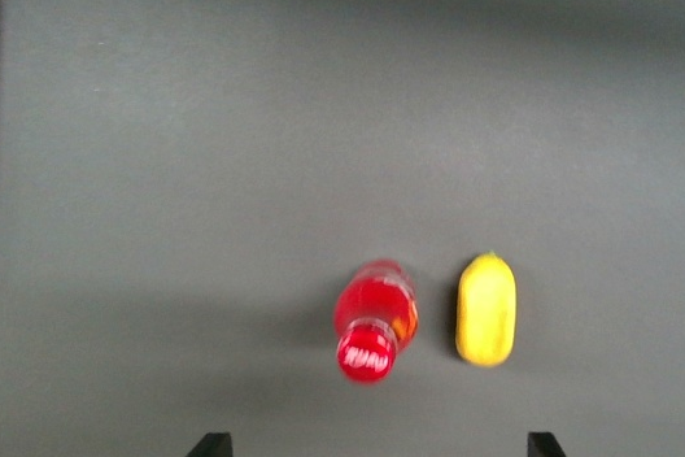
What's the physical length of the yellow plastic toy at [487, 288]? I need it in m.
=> 0.086 metres
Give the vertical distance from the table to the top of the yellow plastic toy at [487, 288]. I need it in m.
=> 0.043 metres
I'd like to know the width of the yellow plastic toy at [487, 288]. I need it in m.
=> 0.042 metres
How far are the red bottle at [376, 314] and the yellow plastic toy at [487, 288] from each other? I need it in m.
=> 0.134 metres
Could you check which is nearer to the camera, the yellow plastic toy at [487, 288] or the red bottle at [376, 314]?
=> the red bottle
